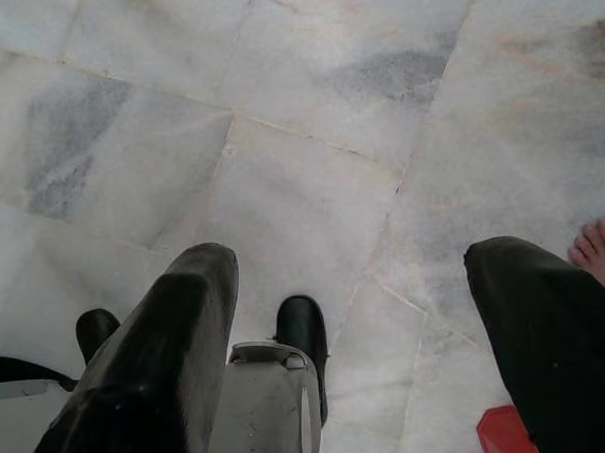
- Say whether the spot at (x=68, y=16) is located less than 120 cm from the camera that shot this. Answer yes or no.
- yes
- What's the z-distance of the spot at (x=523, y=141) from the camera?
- 63.7 cm
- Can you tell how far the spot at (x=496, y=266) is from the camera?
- 8.9 cm
